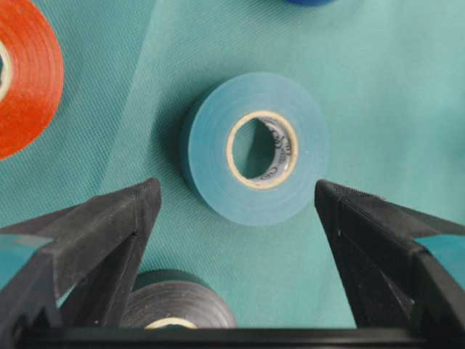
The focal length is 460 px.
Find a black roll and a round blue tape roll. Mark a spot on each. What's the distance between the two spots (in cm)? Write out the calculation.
Black roll: pixel (165, 297), depth ≈ 20.5 cm
Round blue tape roll: pixel (267, 199), depth ≈ 22.1 cm
Gap in the image plane ≈ 6.3 cm
Depth gap = 22.1 - 20.5 = 1.6 cm
Total distance = sqrt(gap in the image plane^2 + depth gap^2) = sqrt(6.3^2 + 1.6^2) = 6.5 cm
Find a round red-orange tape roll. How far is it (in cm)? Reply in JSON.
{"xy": [33, 72], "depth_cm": 18.0}
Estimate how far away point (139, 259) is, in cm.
15.0
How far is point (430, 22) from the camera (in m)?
0.27
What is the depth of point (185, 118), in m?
0.22
